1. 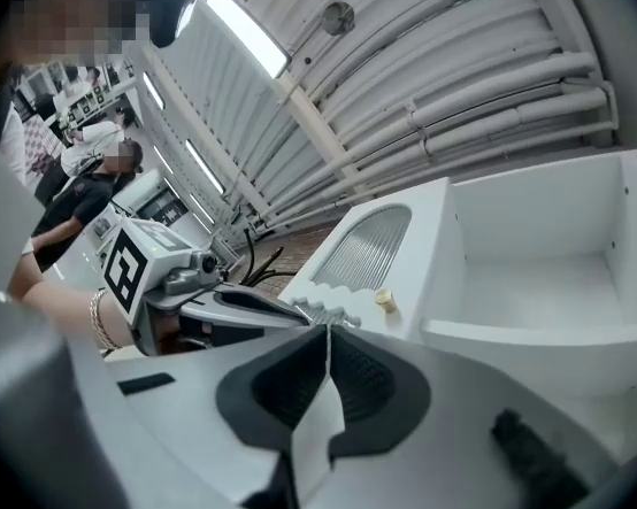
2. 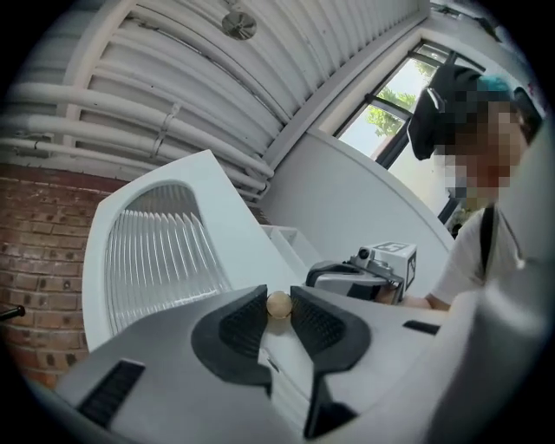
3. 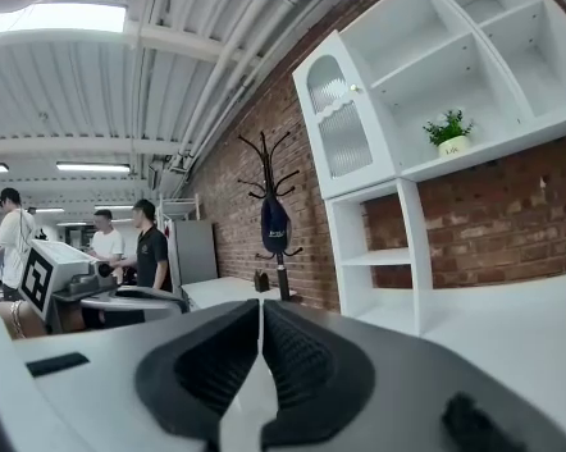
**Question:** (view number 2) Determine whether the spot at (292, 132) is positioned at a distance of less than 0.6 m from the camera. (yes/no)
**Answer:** No.

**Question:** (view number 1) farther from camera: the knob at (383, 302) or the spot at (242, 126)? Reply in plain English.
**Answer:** Comparing how far the knob at (383, 302) and the spot at (242, 126) are from the camera, the farther is the spot at (242, 126).

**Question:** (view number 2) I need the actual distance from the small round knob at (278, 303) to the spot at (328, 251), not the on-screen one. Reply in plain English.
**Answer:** A string stretched from the small round knob at (278, 303) to the spot at (328, 251) would measure 1.14 m.

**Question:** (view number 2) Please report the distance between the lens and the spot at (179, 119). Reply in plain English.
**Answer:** From where the picture was taken, the spot at (179, 119) is about 0.76 m away.

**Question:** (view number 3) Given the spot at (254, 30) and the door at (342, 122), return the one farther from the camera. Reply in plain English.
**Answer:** In terms of distance to the camera, between the spot at (254, 30) and the door at (342, 122) the larger belongs to the spot at (254, 30).

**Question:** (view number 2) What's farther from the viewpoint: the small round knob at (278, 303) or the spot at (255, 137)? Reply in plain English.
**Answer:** Measured from the camera, the farther of the small round knob at (278, 303) and the spot at (255, 137) is the spot at (255, 137).

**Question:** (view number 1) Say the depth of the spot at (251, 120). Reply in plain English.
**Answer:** The spot at (251, 120) has a depth from the camera of 1.76 m.

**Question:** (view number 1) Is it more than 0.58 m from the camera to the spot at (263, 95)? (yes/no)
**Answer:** Yes.

